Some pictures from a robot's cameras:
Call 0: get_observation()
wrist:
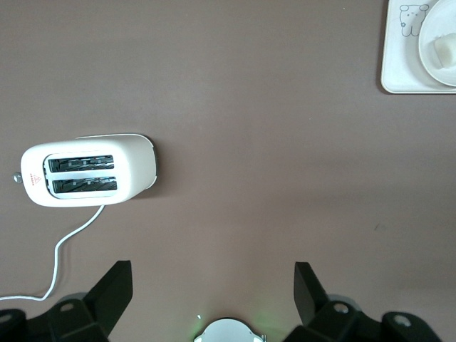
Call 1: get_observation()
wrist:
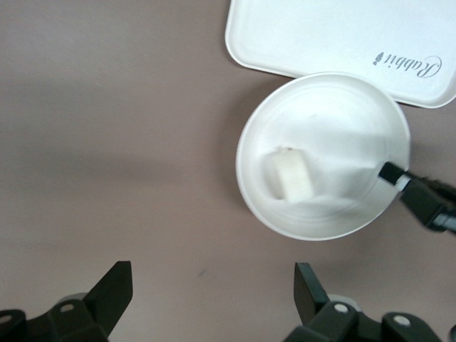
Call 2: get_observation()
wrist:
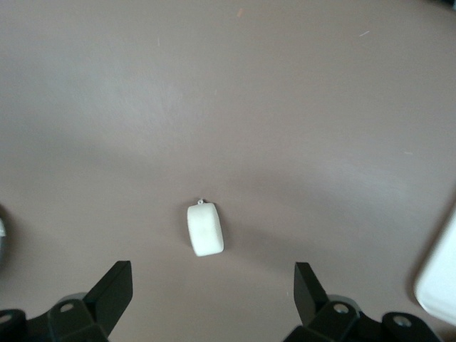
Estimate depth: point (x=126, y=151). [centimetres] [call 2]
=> 35.0 centimetres.
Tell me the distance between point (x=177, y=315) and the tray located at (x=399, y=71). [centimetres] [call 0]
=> 81.8 centimetres.
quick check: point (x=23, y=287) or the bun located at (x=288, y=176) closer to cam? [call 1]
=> The bun located at (x=288, y=176).
